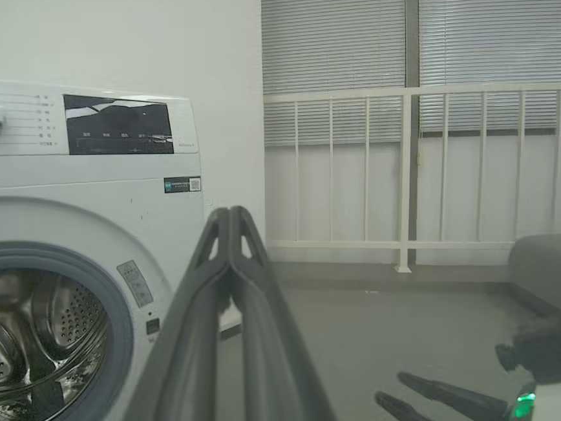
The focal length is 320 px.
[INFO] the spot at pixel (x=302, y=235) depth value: 6.9 ft.
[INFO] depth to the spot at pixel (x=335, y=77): 6.3 ft.
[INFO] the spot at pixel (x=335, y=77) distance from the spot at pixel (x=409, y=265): 4.2 ft.
